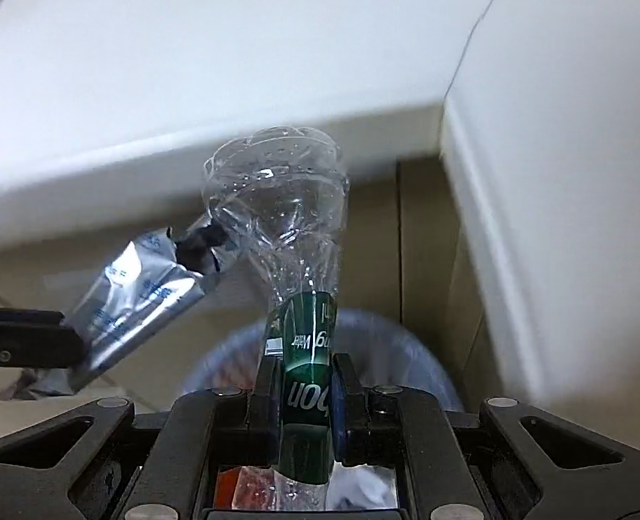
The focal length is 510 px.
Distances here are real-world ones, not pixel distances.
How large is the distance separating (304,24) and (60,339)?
21.9 cm

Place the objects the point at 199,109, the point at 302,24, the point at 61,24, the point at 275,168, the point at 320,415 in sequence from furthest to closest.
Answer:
the point at 61,24, the point at 302,24, the point at 199,109, the point at 275,168, the point at 320,415

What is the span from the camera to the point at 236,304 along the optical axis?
1.434ft

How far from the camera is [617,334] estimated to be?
168 mm

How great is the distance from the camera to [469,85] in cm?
24.1

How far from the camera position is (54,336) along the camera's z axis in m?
0.19

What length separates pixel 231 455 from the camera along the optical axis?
3.42 inches

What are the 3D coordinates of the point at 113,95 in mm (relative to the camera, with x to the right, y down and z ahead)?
(-121, -96, 279)

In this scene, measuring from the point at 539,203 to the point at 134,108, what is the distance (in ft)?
0.70

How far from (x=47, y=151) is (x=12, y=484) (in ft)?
0.83

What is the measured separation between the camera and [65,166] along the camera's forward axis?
0.25 m

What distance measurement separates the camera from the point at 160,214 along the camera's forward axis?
1.043 ft

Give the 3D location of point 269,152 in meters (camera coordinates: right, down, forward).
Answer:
(-0.016, -0.033, 0.159)

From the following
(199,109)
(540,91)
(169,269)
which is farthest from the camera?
(199,109)

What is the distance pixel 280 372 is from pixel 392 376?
0.35m

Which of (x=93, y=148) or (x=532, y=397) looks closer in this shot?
(x=532, y=397)

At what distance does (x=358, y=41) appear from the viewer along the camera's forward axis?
0.27 m

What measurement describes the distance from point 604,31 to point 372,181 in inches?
6.88

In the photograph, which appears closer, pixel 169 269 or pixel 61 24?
pixel 169 269

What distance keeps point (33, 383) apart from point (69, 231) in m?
0.16

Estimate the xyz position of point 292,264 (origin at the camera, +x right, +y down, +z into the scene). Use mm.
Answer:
(-7, 1, 142)

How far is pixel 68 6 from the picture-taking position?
36.2 centimetres

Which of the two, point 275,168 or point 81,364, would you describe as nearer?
point 275,168
